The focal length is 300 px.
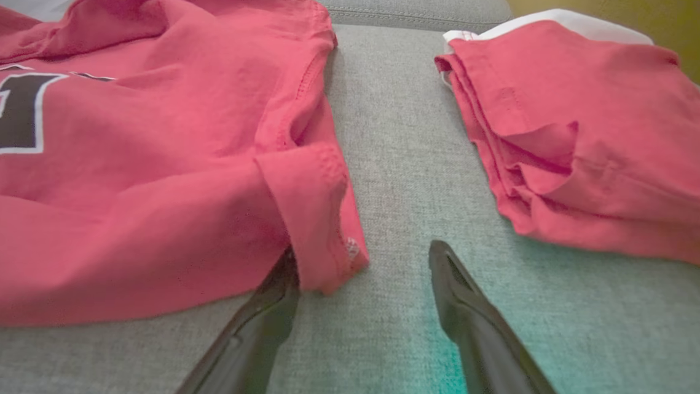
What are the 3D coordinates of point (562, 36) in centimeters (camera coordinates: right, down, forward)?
(12.0, -9.1, 17.1)

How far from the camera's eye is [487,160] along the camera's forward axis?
0.143 meters

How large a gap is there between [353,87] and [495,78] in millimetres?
79

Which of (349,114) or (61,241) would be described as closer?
(61,241)

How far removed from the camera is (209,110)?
14.3 centimetres

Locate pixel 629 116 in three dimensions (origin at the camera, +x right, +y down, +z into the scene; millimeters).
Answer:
(119, -34, 123)

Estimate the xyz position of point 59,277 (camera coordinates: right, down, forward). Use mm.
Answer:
(-77, 21, 78)

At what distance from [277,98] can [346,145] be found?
37 millimetres

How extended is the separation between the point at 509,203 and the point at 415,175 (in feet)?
0.138

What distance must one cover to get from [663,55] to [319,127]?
222 millimetres

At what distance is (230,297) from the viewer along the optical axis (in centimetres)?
10.0

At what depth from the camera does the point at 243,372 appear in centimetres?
6.1

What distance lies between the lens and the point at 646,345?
0.093 meters

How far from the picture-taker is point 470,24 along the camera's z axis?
0.420 m

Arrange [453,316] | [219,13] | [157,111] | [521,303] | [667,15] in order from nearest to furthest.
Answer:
[453,316], [521,303], [157,111], [219,13], [667,15]

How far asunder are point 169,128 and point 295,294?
0.327 ft

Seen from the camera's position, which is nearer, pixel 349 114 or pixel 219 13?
pixel 349 114

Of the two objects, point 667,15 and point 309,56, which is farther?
point 667,15

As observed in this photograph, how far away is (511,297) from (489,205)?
0.042m

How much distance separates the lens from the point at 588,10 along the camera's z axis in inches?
15.48

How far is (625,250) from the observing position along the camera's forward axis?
10.5cm

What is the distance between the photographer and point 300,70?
147 mm

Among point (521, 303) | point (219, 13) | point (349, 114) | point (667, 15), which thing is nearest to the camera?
point (521, 303)
